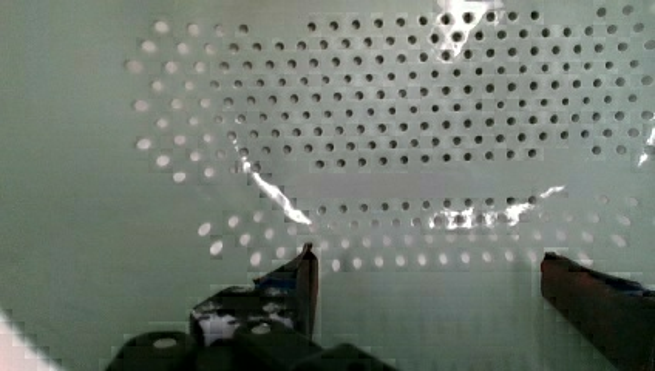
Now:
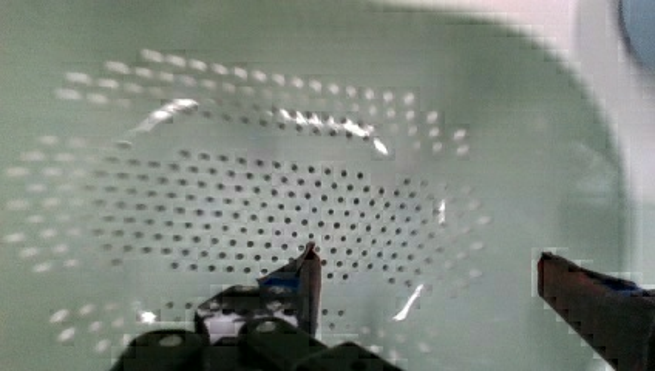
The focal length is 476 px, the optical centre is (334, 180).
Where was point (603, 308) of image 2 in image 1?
on the gripper
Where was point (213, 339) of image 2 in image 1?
on the gripper
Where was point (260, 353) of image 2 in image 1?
on the gripper
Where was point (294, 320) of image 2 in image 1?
on the gripper
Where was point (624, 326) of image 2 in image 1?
on the gripper
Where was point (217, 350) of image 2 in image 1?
on the gripper
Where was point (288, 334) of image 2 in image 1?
on the gripper
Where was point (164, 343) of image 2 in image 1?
on the gripper
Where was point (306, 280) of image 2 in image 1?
on the gripper
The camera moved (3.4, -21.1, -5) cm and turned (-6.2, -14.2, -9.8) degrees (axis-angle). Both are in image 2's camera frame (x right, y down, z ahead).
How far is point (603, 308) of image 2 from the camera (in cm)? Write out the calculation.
Same point in image 1: it moves with the camera, so can't triangulate
Depth ≈ 13.4 cm
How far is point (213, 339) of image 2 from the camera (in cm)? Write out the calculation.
Same point in image 1: it moves with the camera, so can't triangulate
Depth ≈ 10.5 cm
